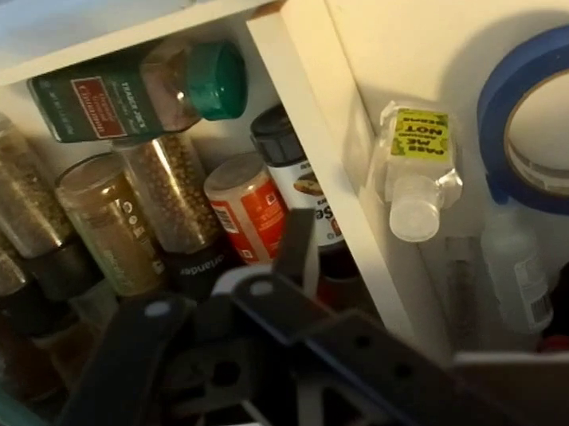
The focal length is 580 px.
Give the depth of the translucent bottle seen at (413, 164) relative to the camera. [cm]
28.0cm
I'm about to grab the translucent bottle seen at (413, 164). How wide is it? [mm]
46mm
